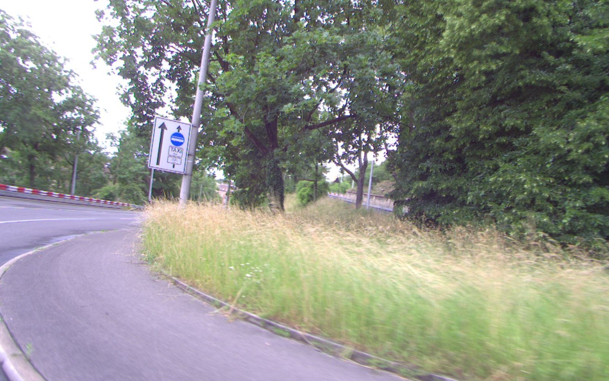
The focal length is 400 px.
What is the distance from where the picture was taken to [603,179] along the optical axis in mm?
9912

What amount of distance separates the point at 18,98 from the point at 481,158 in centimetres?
3234

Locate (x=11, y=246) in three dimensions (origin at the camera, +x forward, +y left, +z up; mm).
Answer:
(9865, 7161, -1319)

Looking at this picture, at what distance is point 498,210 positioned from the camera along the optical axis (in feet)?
35.2

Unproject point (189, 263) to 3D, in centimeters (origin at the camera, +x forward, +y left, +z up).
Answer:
(669, 193, -118)

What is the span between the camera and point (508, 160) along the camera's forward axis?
11305 mm

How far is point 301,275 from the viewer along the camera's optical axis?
526cm

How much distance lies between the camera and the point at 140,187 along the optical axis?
7469cm

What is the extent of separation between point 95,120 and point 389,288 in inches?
1612

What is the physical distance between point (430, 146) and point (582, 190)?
505 centimetres

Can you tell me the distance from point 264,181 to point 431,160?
1243 cm

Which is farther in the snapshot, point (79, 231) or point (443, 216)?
point (79, 231)

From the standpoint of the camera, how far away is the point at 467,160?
12650 millimetres

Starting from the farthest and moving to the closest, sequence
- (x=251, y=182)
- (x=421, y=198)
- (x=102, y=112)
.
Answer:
(x=102, y=112), (x=251, y=182), (x=421, y=198)

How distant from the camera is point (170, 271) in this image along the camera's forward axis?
7409 millimetres

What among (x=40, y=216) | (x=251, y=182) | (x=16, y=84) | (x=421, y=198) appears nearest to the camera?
(x=421, y=198)

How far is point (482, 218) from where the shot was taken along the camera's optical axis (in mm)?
11653

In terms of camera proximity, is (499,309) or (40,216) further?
(40,216)

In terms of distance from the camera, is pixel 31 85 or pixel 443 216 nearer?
pixel 443 216

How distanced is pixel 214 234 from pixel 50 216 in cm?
1636

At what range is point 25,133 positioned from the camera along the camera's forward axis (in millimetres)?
31403

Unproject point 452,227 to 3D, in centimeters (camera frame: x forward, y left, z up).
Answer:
(1127, -421, -101)

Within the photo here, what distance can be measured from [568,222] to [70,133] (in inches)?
1984
